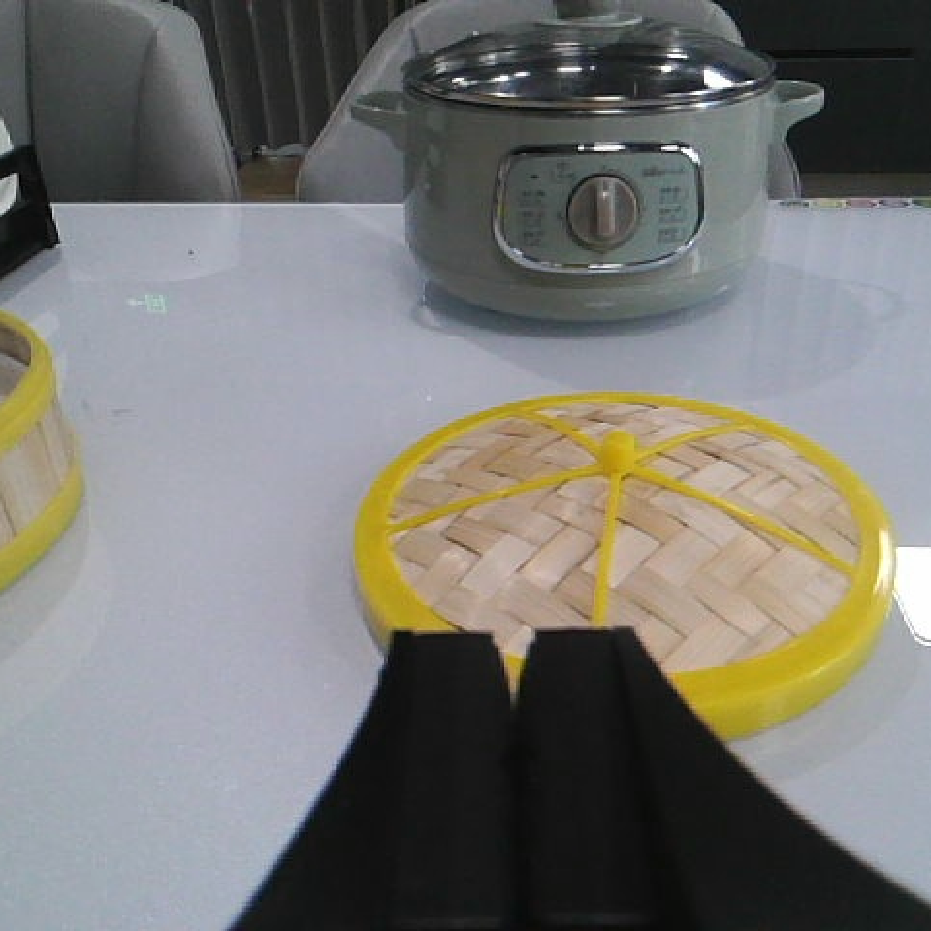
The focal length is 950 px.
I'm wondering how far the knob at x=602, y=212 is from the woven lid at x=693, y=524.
roughly 0.238 m
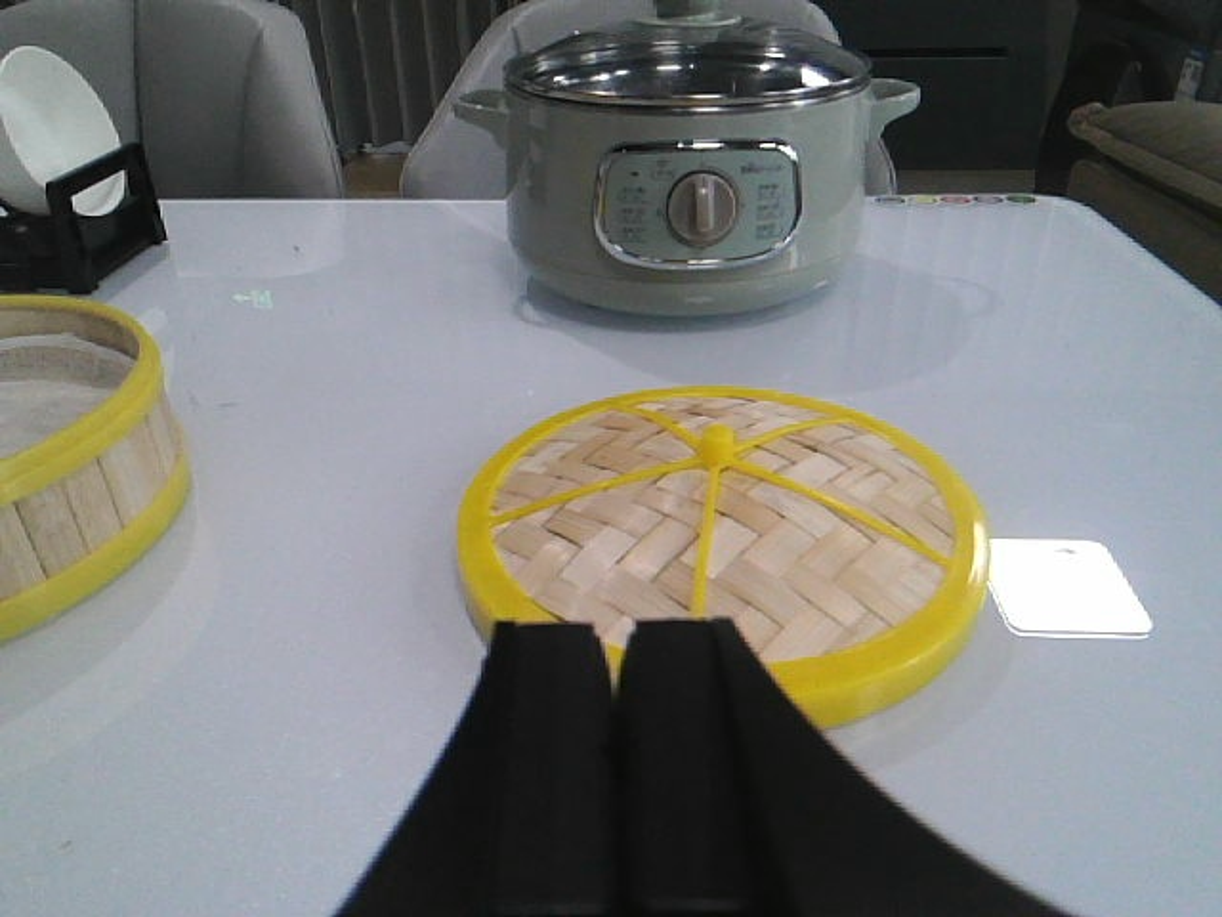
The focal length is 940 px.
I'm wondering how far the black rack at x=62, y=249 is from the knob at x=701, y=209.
roughly 0.450 m
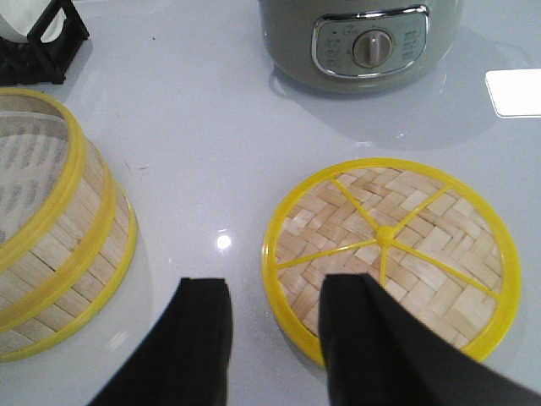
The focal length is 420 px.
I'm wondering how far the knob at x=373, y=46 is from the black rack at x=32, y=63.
roughly 0.482 m
